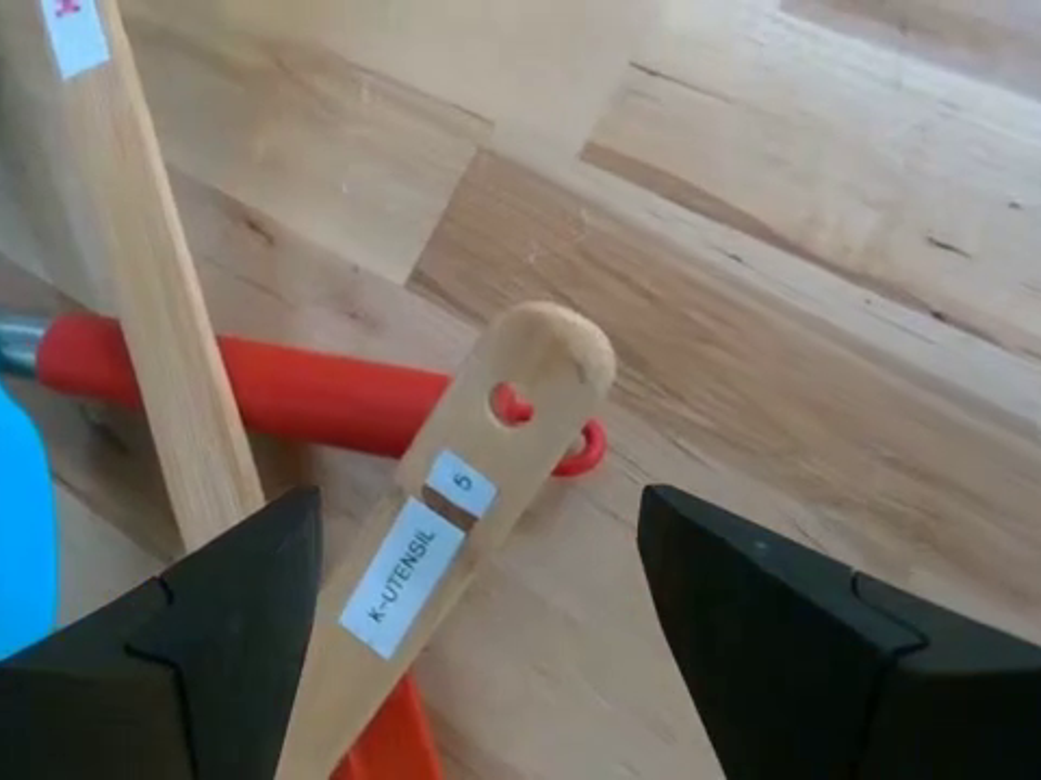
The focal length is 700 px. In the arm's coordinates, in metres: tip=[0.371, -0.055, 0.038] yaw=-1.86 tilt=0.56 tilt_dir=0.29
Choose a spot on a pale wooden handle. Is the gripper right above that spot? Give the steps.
Pale wooden handle: pixel (545, 354)
Going straight down, the gripper lands at: (512, 504)
Gap right in the picture ≈ 0.006 m
Gap up in the picture ≈ 0.026 m
Picture right, in the arm's axes = (cos(yaw), sin(yaw)) = (cos(-1.86), sin(-1.86)) = (-0.285, -0.958)
Picture up, in the arm's axes = (-sin(yaw), cos(yaw)) = (0.958, -0.285)
Move = gap right * picture right + gap up * picture up = 0.006 * (-0.285, -0.958) + 0.026 * (0.958, -0.285) = (0.023, -0.013) m
Goal = tip + move = (0.371, -0.055) + (0.023, -0.013) = (0.394, -0.068) m
Distance to move = sqrt(0.023^2 + (-0.013)^2) = 0.026 m
Lined up (within 0.02 m)? 0.026 >= 0.02, so no
